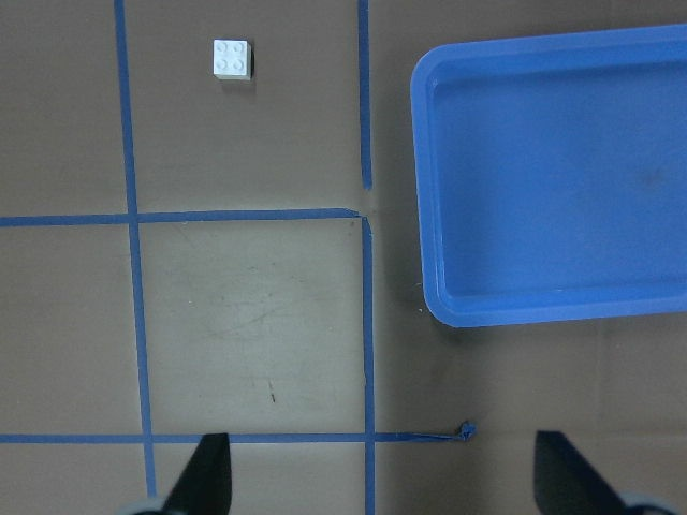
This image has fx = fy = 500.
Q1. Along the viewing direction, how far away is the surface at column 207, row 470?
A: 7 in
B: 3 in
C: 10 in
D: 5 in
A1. D

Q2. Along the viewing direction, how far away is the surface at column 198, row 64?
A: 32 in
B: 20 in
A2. B

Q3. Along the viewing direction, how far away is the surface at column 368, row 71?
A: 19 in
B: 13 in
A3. A

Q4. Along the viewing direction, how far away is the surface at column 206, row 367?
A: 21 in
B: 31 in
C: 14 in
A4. A

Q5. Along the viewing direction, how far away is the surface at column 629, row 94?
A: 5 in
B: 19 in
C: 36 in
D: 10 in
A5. B

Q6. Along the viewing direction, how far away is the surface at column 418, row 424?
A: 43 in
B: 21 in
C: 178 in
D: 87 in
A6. B

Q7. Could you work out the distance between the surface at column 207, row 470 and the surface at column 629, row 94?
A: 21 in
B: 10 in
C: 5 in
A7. A

